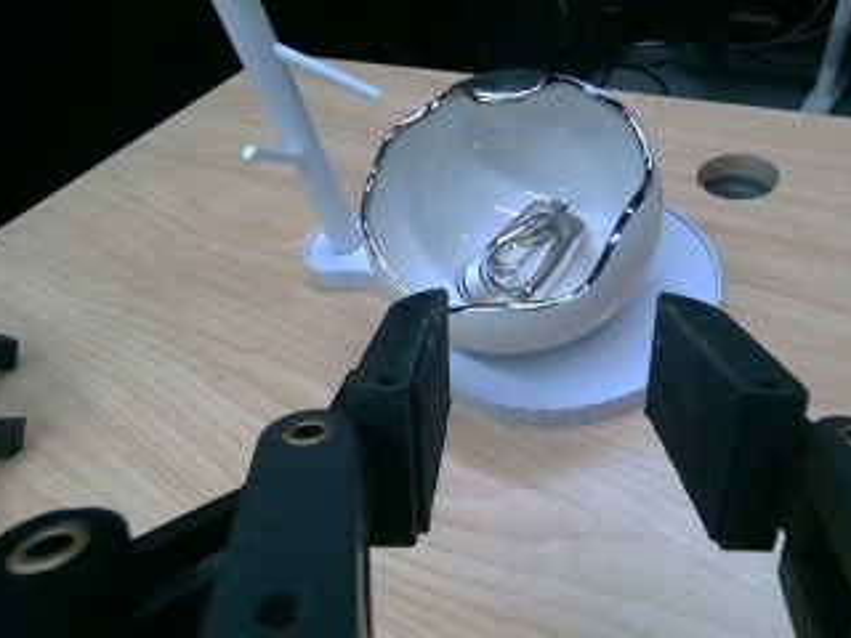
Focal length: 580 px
The span of the white bowl from edge to edge is 13.0 cm.
Seen from the camera, the white bowl lies at a depth of 30.7 cm.
